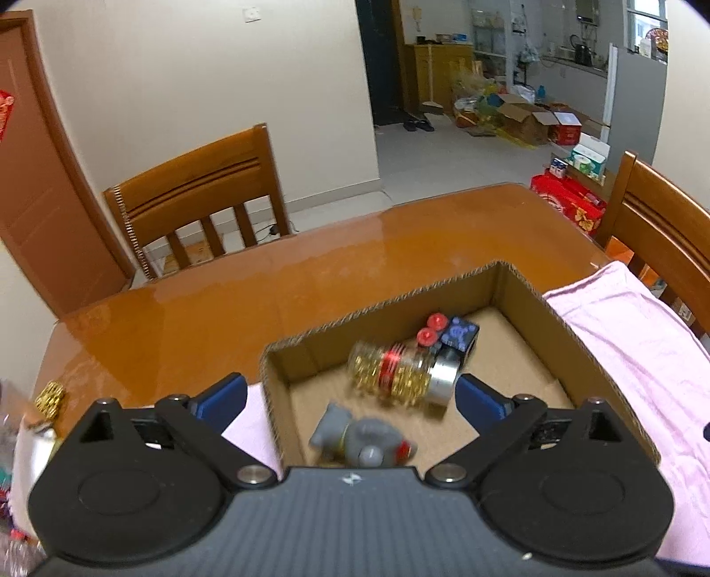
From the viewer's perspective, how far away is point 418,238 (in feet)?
1.520

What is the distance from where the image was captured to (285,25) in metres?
1.246

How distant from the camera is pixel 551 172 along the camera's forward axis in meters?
1.406

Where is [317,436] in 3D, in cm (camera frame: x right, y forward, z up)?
(-2.6, 23.1, -10.3)

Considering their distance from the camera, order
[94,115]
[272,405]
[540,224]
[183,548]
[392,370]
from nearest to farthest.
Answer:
[183,548]
[272,405]
[392,370]
[540,224]
[94,115]

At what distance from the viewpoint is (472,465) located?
0.062 meters

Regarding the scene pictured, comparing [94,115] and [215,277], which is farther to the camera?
[94,115]

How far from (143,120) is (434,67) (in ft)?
9.227

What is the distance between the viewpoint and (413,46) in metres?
2.632

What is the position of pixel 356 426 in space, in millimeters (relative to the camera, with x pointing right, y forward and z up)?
(4, 219, -90)

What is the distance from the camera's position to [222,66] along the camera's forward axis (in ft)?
4.285

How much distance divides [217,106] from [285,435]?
1791 mm

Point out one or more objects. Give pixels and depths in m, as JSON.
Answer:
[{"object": "cardboard box", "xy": [524, 289], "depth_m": 0.281}, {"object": "wooden bench", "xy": [222, 320], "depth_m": 0.401}]

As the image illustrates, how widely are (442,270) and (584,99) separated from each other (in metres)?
4.276

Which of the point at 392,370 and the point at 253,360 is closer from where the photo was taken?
the point at 392,370

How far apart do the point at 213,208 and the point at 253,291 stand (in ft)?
1.080

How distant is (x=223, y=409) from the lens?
11.3 centimetres

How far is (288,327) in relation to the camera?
1.244ft
